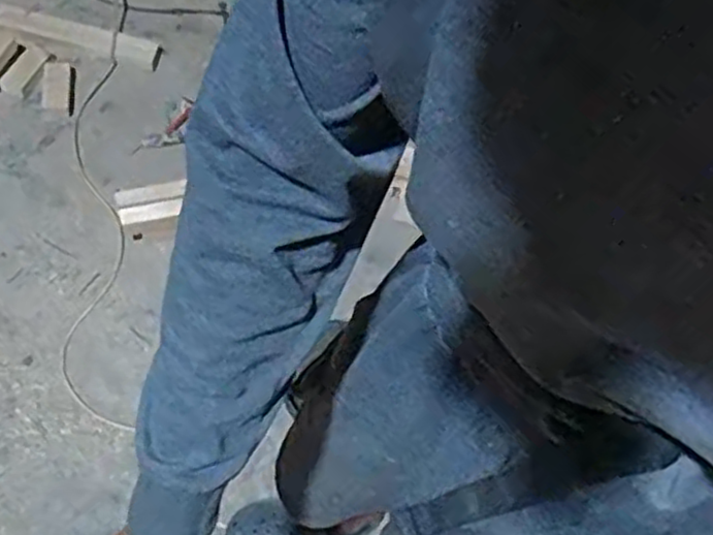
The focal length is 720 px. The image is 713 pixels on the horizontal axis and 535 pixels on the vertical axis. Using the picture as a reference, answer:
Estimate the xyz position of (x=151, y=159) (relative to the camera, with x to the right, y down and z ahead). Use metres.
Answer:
(-0.488, -0.254, 1.646)

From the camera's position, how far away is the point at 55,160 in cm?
158.5

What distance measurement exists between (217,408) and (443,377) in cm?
16.7

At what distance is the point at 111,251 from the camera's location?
4.972 feet

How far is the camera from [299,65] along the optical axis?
332 mm

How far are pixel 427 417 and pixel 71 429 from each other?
1.007m

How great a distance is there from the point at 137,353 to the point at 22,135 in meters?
0.618

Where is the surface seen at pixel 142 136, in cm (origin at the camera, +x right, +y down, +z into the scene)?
(-51.6, -31.3, 167.1)

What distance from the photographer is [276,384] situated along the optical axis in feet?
1.561

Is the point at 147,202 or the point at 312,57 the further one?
the point at 147,202

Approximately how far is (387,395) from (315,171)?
0.256 meters

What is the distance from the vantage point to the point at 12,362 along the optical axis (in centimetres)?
136.3

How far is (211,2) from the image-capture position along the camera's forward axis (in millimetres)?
1994

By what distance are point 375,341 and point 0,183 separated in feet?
4.256

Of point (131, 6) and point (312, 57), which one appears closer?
point (312, 57)

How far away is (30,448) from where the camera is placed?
4.230 ft

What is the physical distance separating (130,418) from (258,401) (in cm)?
98.6

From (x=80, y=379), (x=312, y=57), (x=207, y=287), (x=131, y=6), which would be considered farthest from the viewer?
(x=131, y=6)

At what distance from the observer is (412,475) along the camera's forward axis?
1.883 feet

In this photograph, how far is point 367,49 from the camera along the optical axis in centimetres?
32.9

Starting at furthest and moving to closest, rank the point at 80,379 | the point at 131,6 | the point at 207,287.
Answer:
the point at 131,6 → the point at 80,379 → the point at 207,287

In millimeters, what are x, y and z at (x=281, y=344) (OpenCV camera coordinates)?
(-51, 50, 461)

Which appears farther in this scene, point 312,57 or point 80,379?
point 80,379
